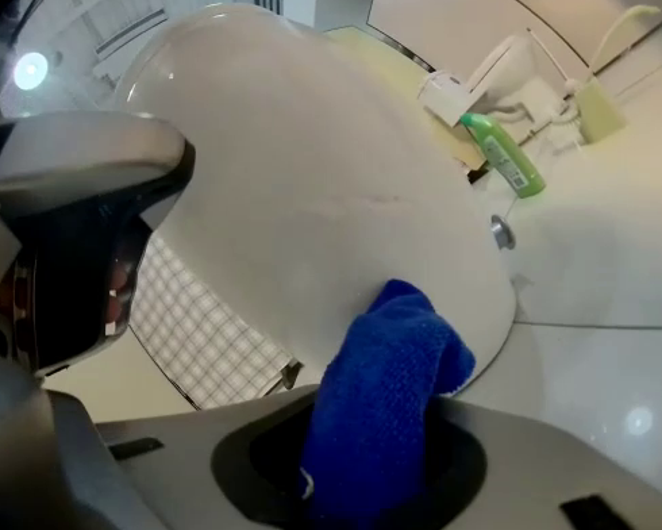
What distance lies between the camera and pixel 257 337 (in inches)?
30.58

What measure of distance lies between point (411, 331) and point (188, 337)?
100.8cm

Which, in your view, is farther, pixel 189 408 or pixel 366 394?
pixel 189 408

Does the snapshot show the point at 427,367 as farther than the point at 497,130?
No

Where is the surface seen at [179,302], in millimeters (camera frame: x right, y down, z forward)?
(-668, 147, 802)

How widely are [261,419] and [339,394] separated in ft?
0.100

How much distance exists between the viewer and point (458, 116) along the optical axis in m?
0.885

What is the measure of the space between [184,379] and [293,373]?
535mm

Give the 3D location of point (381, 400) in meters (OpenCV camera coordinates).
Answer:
(0.017, 0.049, 0.063)

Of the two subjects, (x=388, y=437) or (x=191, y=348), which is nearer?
(x=388, y=437)

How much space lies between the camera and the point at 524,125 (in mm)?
677

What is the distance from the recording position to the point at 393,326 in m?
0.083

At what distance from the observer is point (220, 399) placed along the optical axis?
753 millimetres

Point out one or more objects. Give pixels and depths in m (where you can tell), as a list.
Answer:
- green bottle (508, 160): 0.300 m
- cloth (380, 396): 0.064 m
- bowl (331, 206)

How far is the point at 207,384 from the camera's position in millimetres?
764

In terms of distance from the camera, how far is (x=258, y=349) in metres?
0.761

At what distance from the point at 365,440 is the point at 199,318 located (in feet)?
3.075

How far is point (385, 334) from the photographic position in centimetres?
8.0
